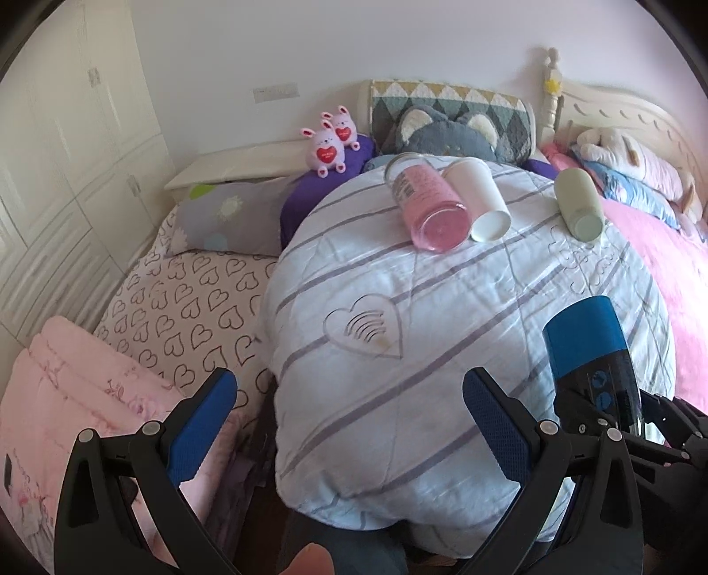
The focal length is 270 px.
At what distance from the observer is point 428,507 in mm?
138

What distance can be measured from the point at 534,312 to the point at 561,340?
8.9cm

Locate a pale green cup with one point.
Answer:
[578,204]

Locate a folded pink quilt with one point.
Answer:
(75, 398)

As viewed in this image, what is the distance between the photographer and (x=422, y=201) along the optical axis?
0.818 feet

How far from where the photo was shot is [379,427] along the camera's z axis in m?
0.17

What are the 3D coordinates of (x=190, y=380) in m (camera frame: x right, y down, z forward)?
(-0.453, 0.256, 0.663)

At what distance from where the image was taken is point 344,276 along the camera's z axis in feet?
0.87

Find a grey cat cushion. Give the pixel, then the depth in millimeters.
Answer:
(443, 131), 788 millimeters

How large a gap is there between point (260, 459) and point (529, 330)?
27.44 inches

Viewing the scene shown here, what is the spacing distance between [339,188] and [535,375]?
360 mm

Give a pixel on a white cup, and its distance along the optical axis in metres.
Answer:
[480, 199], 0.262 metres

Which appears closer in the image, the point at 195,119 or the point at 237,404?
the point at 237,404

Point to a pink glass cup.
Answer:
(427,201)

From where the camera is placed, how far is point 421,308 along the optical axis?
23.4 cm

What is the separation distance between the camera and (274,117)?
3.940ft

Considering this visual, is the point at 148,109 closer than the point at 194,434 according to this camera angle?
No

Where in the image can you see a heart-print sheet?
(186, 297)

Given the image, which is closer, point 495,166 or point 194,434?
point 194,434

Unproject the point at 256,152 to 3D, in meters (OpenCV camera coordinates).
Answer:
(-0.487, -0.744, 1.270)

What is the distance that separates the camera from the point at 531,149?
803 millimetres

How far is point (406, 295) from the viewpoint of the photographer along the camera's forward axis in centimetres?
24.4

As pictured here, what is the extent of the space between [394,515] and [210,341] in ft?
2.42
